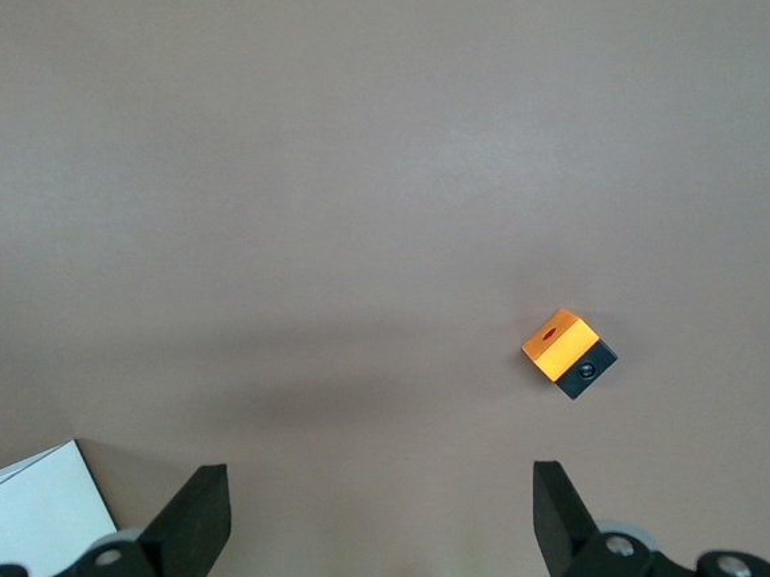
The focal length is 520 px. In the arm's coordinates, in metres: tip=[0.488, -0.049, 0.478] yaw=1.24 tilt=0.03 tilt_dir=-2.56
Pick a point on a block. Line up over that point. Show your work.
Block: pixel (565, 348)
Spot straight below the gripper: (413, 294)
Offset right in the picture ≈ 0.171 m
Offset up in the picture ≈ -0.053 m
Picture right, in the arm's axes = (cos(yaw), sin(yaw)) = (cos(1.24), sin(1.24)) = (0.325, 0.946)
Picture up, in the arm's axes = (-sin(yaw), cos(yaw)) = (-0.946, 0.325)
Move = offset right * picture right + offset up * picture up = 0.171 * (0.325, 0.946) + (-0.053) * (-0.946, 0.325) = (0.106, 0.145) m
New position = tip + move = (0.488, -0.049) + (0.106, 0.145) = (0.594, 0.096) m
Distance to move = sqrt(0.106^2 + 0.145^2) = 0.180 m
Lined up before the move (within 0.02 m)? 0.180 >= 0.02, so no
